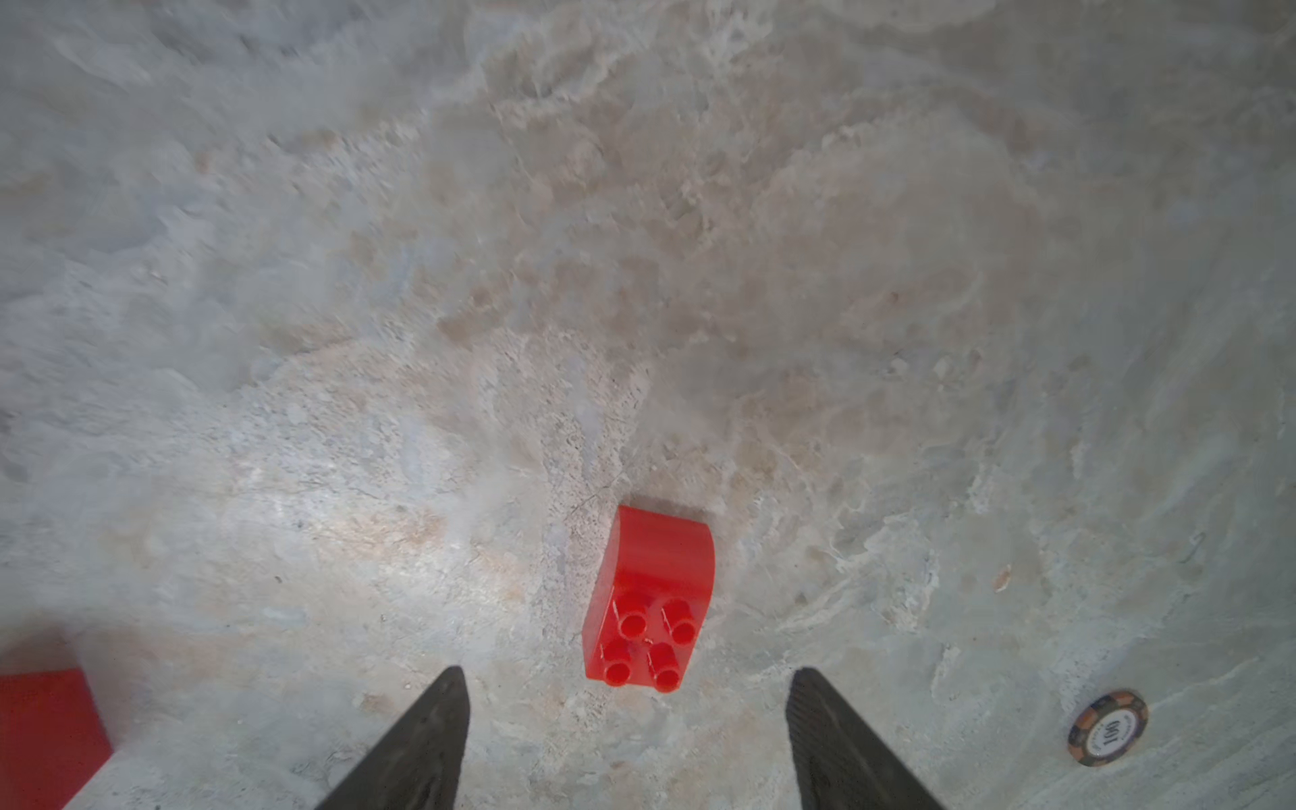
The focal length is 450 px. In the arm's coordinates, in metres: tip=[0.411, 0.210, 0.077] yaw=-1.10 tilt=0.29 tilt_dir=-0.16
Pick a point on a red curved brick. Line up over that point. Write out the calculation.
Red curved brick: at (649, 596)
Where the gripper would land: (606, 567)
Error right in the picture ≈ 0.012 m
Error up in the picture ≈ -0.007 m
Picture right, in the arm's axes = (cos(yaw), sin(yaw)) = (cos(-1.10), sin(-1.10)) = (0.454, -0.891)
Picture up, in the arm's axes = (-sin(yaw), cos(yaw)) = (0.891, 0.454)
Move = error right × picture right + error up × picture up = 0.012 × (0.454, -0.891) + (-0.007) × (0.891, 0.454) = (-0.001, -0.014) m
Goal = tip + move = (0.411, 0.210) + (-0.001, -0.014) = (0.410, 0.196) m
Distance to move = √((-0.001)² + (-0.014)²) = 0.014 m
Lined up to begin with (within 0.02 m)? 0.014 < 0.02, so yes
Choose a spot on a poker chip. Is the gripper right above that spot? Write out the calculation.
Poker chip: at (1108, 727)
Where the gripper would land: (606, 567)
Error right in the picture ≈ 0.250 m
Error up in the picture ≈ -0.111 m
Picture right, in the arm's axes = (cos(yaw), sin(yaw)) = (cos(-1.10), sin(-1.10)) = (0.454, -0.891)
Picture up, in the arm's axes = (-sin(yaw), cos(yaw)) = (0.891, 0.454)
Move = error right × picture right + error up × picture up = 0.250 × (0.454, -0.891) + (-0.111) × (0.891, 0.454) = (0.015, -0.273) m
Goal = tip + move = (0.411, 0.210) + (0.015, -0.273) = (0.426, -0.063) m
Distance to move = √(0.015² + (-0.273)²) = 0.273 m
Lined up (within 0.02 m)? 0.273 ≥ 0.02, so no
